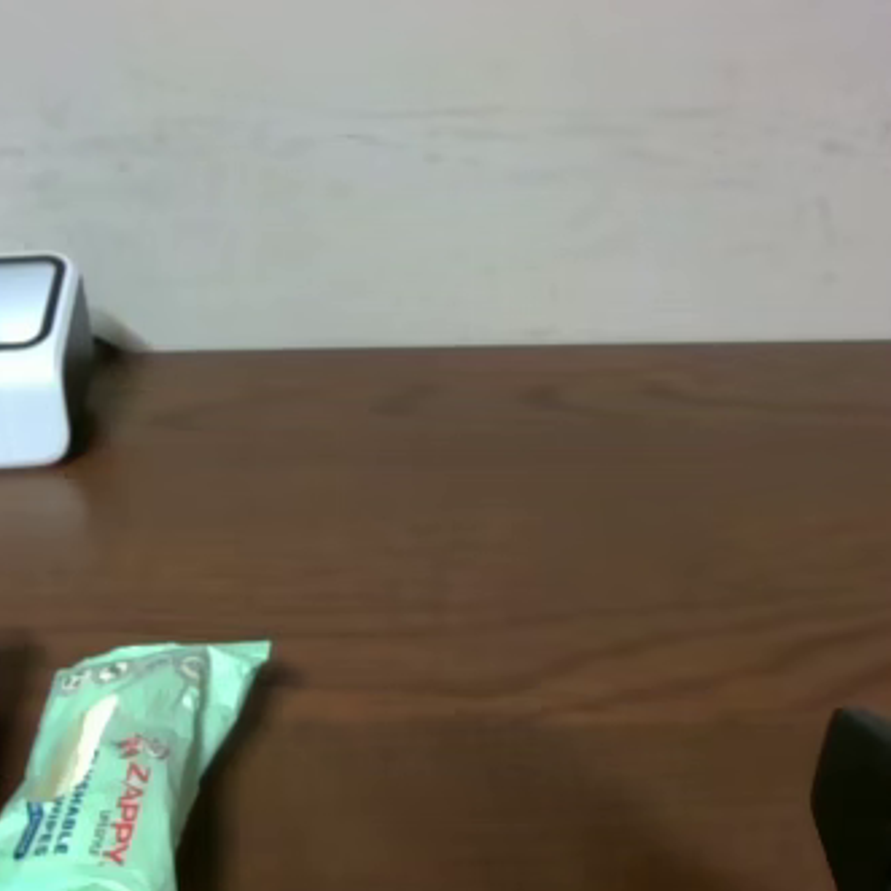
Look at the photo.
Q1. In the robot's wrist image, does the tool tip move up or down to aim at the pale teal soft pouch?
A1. Down

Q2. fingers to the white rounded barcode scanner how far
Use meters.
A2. 0.439 m

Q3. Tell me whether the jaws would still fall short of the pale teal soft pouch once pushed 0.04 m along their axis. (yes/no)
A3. Yes

